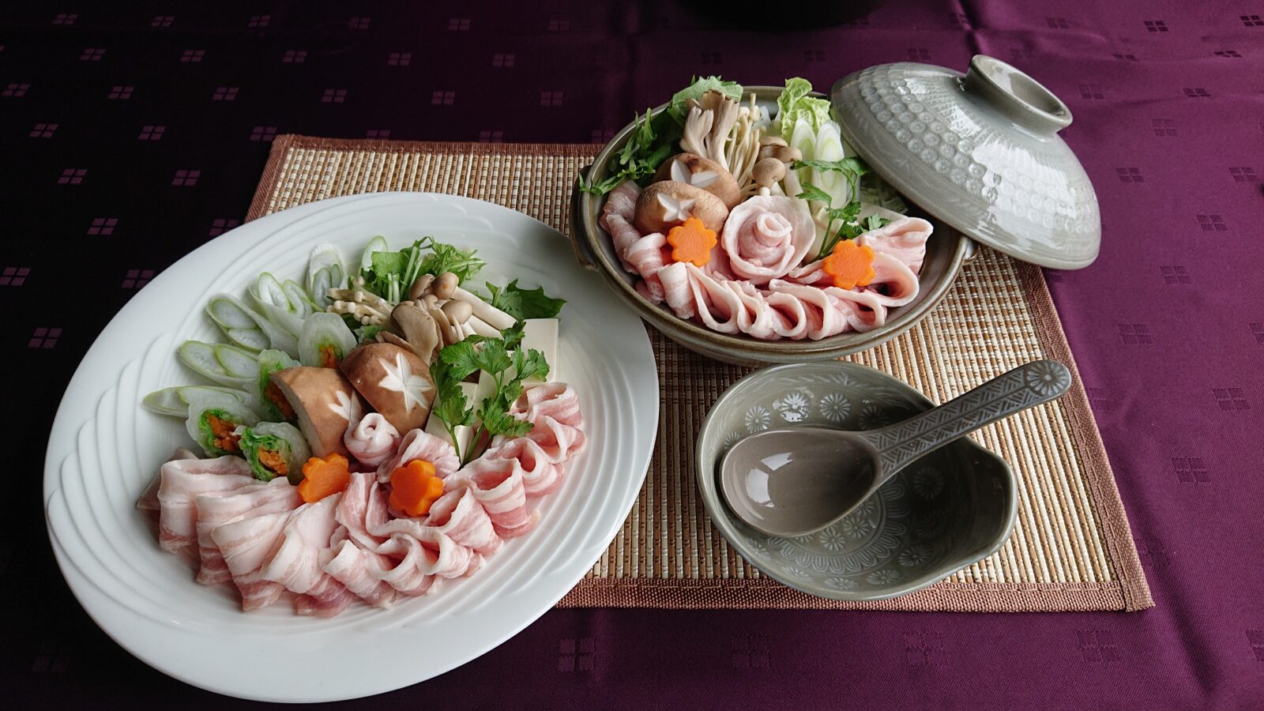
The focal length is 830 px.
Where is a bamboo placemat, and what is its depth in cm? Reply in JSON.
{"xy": [923, 357], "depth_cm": 49.0}
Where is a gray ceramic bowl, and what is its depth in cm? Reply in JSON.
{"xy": [741, 344], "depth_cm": 41.0}
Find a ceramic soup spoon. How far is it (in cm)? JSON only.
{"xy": [863, 460], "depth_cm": 41.1}
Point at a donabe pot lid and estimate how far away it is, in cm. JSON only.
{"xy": [977, 153], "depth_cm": 43.9}
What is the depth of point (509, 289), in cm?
46.4
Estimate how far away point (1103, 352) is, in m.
0.503
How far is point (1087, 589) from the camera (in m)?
0.414
